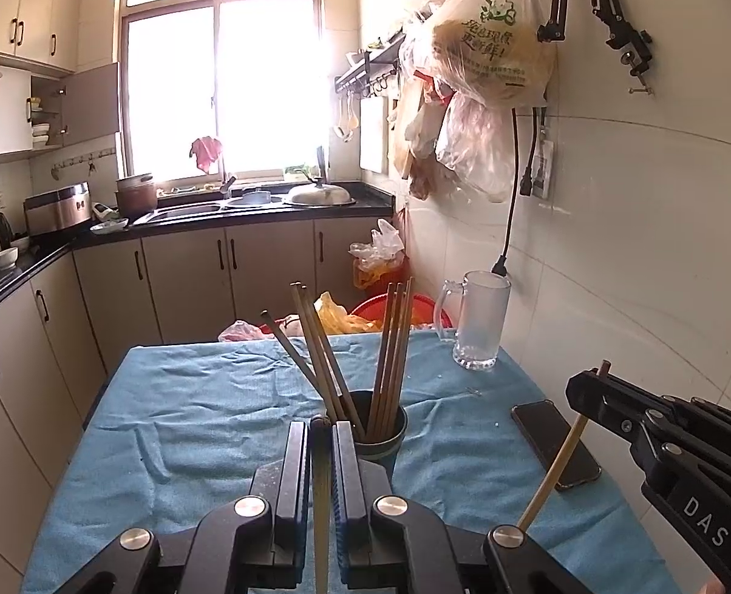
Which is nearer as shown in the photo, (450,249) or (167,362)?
(167,362)

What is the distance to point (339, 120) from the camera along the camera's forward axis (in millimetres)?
1816

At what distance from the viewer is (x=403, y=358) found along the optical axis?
0.377m

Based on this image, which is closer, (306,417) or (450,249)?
(306,417)

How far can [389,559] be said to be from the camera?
6.3 centimetres

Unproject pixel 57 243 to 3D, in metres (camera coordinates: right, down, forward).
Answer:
(-1.347, -0.288, 1.237)

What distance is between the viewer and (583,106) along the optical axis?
524 mm

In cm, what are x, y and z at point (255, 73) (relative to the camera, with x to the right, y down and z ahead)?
(-57.2, -129.3, 178.4)

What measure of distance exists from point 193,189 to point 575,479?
6.986 ft

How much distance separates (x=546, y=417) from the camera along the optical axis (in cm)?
49.4

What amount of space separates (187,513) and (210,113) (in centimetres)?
208.1

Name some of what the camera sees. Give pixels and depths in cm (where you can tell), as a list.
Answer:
- black phone (555, 445)
- clear glass mug (482, 327)
- dark utensil cup (380, 433)
- single pale chopstick (321, 545)
- table (203, 418): 46.6 cm

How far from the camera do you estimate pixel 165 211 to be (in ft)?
5.371

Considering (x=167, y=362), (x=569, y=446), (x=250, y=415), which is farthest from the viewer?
(x=167, y=362)

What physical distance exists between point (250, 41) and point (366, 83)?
2.652 feet

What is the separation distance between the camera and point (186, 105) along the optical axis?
175.0 centimetres

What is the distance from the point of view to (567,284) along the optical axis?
64.6 centimetres

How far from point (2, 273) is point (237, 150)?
1.413 meters
